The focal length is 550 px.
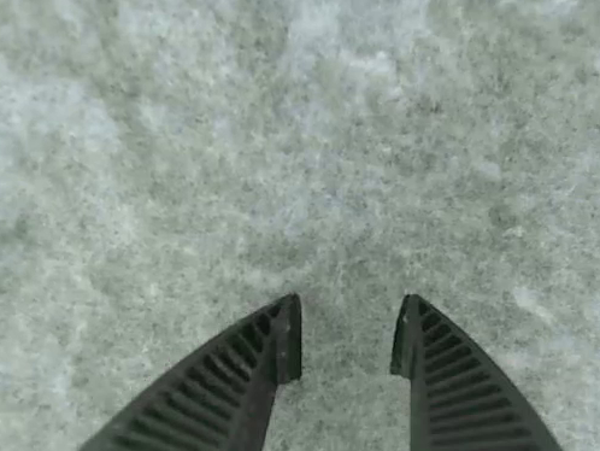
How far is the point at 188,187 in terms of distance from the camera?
0.420 feet

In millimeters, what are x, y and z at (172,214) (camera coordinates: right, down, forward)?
(-29, -3, 128)

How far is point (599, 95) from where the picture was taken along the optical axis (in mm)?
141

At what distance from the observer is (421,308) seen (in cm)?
12.2

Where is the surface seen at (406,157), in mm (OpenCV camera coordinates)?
(26, -17, 135)

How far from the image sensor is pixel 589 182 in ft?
0.467

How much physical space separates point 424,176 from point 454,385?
0.056 m

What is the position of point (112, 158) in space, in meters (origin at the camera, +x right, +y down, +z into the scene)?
(-0.042, -0.015, 0.126)

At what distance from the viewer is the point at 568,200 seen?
142 mm

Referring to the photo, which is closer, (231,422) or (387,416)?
(231,422)

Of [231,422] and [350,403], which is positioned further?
[350,403]

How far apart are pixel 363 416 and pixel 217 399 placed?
0.054 metres

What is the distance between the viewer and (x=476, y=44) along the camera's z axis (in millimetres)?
136

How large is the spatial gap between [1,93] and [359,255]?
0.290 ft

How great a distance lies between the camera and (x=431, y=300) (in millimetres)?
138

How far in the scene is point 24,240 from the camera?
0.124m

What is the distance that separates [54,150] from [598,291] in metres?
0.140

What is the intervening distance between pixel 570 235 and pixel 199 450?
10.9 centimetres

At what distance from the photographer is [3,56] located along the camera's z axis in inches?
4.79

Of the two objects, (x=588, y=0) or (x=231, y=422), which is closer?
(x=231, y=422)
